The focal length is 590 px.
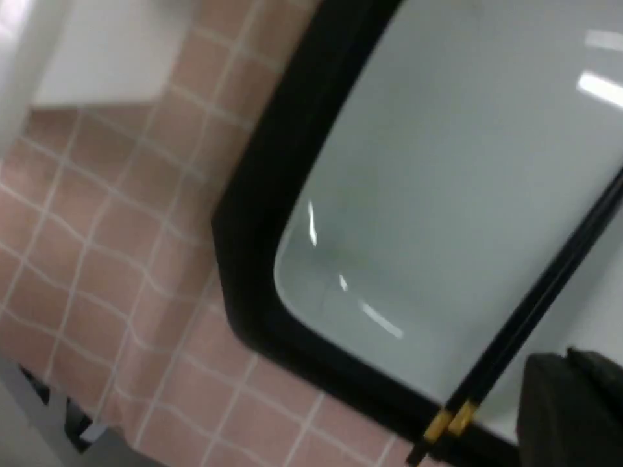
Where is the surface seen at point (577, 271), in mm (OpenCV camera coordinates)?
(133, 19, 287)

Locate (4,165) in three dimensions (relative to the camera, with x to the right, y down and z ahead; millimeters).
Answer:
(-207, -46, 416)

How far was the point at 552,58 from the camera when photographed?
28.9cm

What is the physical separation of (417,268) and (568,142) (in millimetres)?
99

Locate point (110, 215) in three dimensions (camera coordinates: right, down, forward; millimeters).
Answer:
(-127, -12, 386)

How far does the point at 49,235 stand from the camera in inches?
15.95

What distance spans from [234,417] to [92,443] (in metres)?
0.12

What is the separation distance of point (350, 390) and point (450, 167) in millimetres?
137

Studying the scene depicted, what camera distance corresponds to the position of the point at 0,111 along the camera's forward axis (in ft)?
0.80

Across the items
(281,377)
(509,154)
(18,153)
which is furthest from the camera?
(18,153)

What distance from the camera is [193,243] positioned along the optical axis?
363mm

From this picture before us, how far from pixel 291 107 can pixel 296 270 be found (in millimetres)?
92

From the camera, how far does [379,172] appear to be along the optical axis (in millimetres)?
321

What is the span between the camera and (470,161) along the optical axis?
0.30 m

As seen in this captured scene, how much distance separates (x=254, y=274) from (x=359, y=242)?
0.07 meters

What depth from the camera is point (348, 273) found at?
1.083 feet

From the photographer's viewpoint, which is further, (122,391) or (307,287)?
(122,391)

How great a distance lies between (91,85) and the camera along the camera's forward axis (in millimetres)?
295

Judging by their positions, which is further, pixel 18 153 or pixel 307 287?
pixel 18 153

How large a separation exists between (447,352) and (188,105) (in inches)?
8.20

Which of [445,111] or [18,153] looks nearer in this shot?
[445,111]

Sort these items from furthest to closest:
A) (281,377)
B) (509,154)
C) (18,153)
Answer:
(18,153), (281,377), (509,154)

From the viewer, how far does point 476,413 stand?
0.31 meters
